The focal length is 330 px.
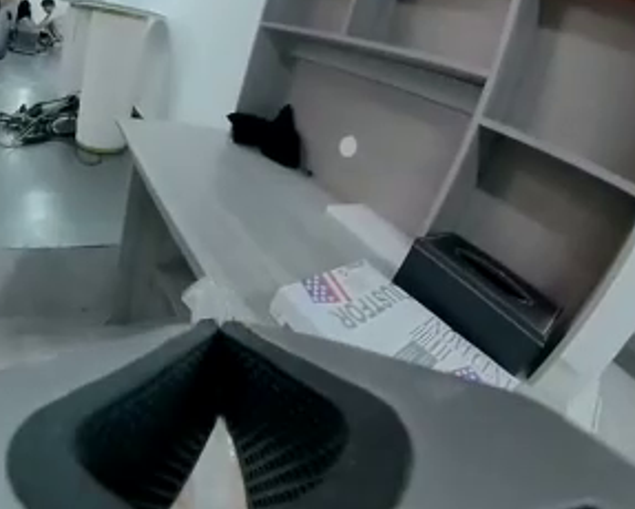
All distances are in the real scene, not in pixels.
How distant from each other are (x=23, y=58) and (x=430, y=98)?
4.321m

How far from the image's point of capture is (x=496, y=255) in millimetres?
604

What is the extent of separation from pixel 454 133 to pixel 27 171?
1517 millimetres

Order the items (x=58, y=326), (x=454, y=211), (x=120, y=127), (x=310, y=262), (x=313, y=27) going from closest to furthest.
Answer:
(x=310, y=262)
(x=454, y=211)
(x=120, y=127)
(x=313, y=27)
(x=58, y=326)

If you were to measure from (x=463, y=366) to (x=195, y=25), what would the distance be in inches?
64.08

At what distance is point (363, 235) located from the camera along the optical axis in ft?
2.156

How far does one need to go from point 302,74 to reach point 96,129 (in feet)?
3.883

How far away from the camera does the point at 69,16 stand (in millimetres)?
1342

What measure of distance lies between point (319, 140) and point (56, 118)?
150.9 cm

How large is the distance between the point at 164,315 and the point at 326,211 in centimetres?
82.3

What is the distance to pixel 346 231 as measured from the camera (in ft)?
2.155

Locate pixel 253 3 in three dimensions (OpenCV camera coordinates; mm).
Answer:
(-185, -876, 947)

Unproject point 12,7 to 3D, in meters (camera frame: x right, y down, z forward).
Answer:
(-3.360, -2.670, 2.024)

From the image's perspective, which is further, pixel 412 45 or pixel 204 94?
pixel 204 94

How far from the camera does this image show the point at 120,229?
3.399ft

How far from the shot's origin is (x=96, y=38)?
109.4 centimetres

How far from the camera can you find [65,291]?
36.44 inches

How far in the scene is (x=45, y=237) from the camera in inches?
32.60

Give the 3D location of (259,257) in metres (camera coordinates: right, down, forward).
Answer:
(-0.080, 0.006, 0.476)

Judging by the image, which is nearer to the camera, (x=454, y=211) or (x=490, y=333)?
(x=490, y=333)

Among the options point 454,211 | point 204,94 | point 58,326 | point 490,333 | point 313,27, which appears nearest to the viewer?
point 490,333

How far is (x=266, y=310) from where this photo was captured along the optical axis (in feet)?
1.286

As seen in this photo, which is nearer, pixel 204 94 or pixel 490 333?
pixel 490 333
